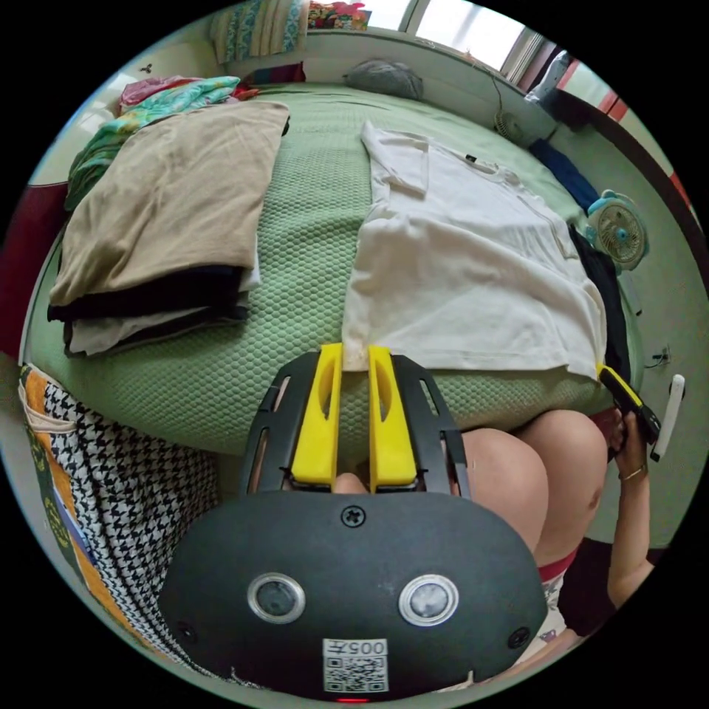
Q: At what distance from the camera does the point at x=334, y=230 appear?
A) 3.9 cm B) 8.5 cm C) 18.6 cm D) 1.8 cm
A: C) 18.6 cm
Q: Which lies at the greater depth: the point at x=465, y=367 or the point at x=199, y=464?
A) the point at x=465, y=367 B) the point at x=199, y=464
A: B) the point at x=199, y=464
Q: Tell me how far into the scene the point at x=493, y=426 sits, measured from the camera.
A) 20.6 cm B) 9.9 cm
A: A) 20.6 cm
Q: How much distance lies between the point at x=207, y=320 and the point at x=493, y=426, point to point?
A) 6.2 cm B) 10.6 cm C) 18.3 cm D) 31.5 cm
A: D) 31.5 cm
